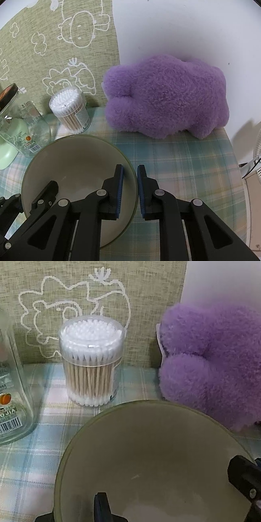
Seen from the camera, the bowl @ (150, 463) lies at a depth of 14.5 cm.
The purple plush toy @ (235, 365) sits 19.2 cm from the camera.
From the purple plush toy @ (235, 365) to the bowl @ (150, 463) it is 12.7 cm.
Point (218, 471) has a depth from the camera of 13.5 cm.
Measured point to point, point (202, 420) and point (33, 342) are 21.3 cm apart.
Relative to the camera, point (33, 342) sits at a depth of 24.5 cm.
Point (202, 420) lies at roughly 14.0 cm from the camera.
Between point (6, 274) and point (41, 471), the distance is 20.8 cm.
